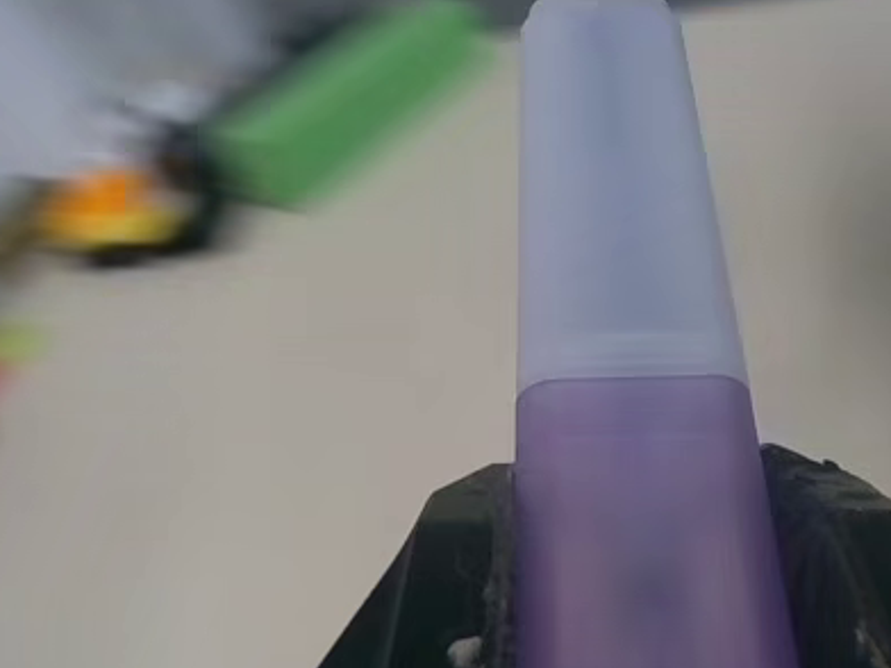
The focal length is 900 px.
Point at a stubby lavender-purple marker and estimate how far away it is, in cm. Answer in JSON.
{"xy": [648, 589], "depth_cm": 8.6}
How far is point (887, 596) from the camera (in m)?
0.070
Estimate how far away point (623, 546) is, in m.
0.089
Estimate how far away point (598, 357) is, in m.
0.106
